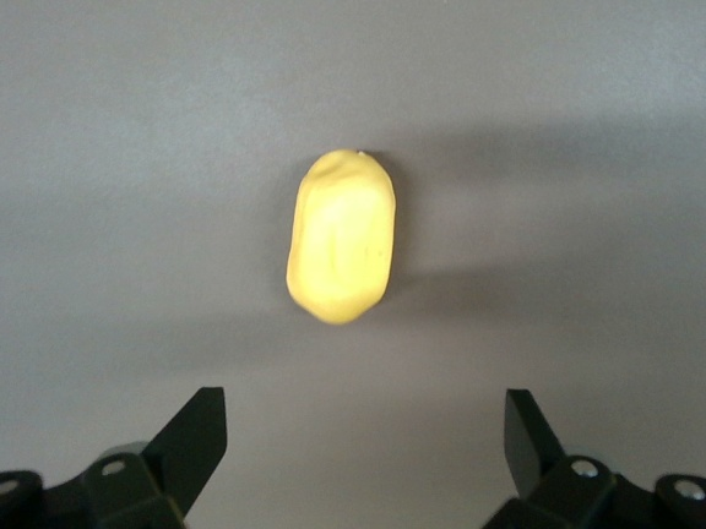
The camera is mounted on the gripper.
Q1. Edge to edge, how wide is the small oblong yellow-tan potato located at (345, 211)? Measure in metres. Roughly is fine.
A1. 0.05 m

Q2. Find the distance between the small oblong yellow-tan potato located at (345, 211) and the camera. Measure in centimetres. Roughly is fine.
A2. 23 cm

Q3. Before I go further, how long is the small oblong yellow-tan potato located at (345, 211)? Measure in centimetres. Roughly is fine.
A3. 9 cm

